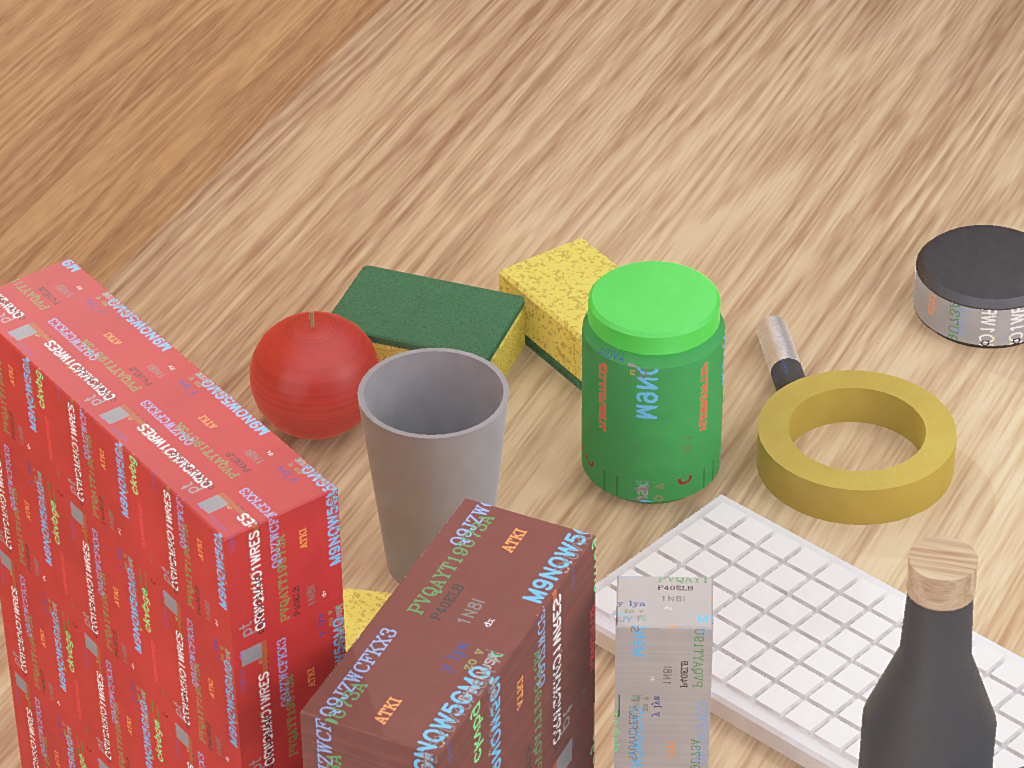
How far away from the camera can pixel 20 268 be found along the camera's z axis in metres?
1.947

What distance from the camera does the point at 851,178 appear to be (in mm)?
2131

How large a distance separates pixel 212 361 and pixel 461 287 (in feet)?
0.495

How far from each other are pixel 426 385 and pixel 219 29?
1.273 ft

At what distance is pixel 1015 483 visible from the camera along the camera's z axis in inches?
74.13

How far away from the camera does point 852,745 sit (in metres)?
1.689

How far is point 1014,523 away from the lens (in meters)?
1.855

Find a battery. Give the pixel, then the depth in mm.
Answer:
(779, 351), 1954 mm

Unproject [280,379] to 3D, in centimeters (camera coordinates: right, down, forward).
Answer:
(-12.7, -0.2, 188.0)

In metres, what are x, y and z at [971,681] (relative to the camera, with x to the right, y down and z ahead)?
(0.201, 0.130, 1.497)

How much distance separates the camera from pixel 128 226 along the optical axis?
2053mm

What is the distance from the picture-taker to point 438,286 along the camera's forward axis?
197.8cm

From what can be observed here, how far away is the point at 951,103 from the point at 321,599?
882 mm

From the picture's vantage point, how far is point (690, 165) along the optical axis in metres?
2.145

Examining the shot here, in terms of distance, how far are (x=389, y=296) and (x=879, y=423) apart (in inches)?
11.45

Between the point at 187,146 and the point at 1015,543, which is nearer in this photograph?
the point at 1015,543

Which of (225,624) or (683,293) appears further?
(683,293)

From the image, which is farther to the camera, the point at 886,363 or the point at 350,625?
the point at 886,363
